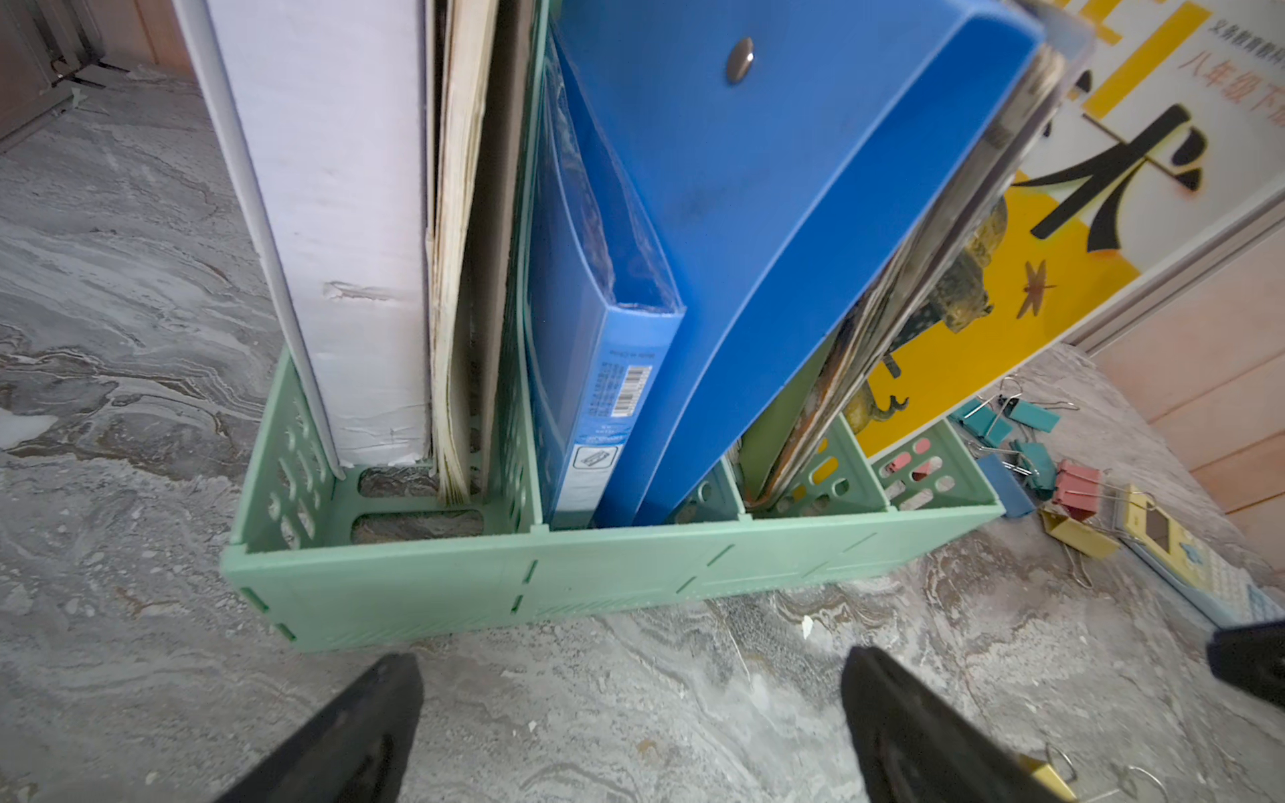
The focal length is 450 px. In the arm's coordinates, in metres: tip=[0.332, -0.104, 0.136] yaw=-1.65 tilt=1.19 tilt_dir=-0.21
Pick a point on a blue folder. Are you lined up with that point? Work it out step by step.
Blue folder: at (792, 168)
Where the gripper would land, going straight down: (537, 738)
Offset right in the picture: about 0.007 m
Offset up in the picture: about 0.063 m
Picture right, in the arm's axes = (cos(yaw), sin(yaw)) = (cos(-1.65), sin(-1.65)) = (-0.079, -0.997)
Picture up, in the arm's axes = (-sin(yaw), cos(yaw)) = (0.997, -0.079)
Move = offset right * picture right + offset up * picture up = 0.007 * (-0.079, -0.997) + 0.063 * (0.997, -0.079) = (0.062, -0.012) m
New position = tip + move = (0.332, -0.104) + (0.062, -0.012) = (0.394, -0.116) m
Distance to move = sqrt(0.062^2 + (-0.012)^2) = 0.063 m
Lined up (within 0.02 m)? 0.063 >= 0.02, so no
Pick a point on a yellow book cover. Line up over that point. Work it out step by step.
Yellow book cover: at (1153, 162)
Where the gripper would land, going straight down: (537, 738)
Offset right in the picture: about 0.185 m
Offset up in the picture: about 0.160 m
Picture right, in the arm's axes = (cos(yaw), sin(yaw)) = (cos(-1.65), sin(-1.65)) = (-0.079, -0.997)
Picture up, in the arm's axes = (-sin(yaw), cos(yaw)) = (0.997, -0.079)
Move = offset right * picture right + offset up * picture up = 0.185 * (-0.079, -0.997) + 0.160 * (0.997, -0.079) = (0.145, -0.197) m
New position = tip + move = (0.332, -0.104) + (0.145, -0.197) = (0.477, -0.301) m
Distance to move = sqrt(0.145^2 + (-0.197)^2) = 0.245 m
Lined up before the move (within 0.02 m)? 0.245 >= 0.02, so no
